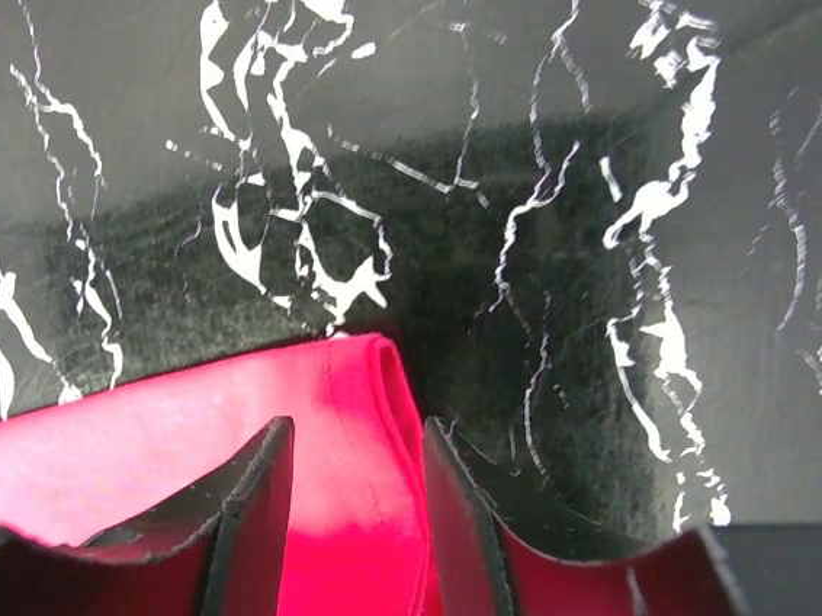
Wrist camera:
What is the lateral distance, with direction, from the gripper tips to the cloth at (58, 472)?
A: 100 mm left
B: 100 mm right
A
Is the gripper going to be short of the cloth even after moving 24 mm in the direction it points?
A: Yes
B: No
B
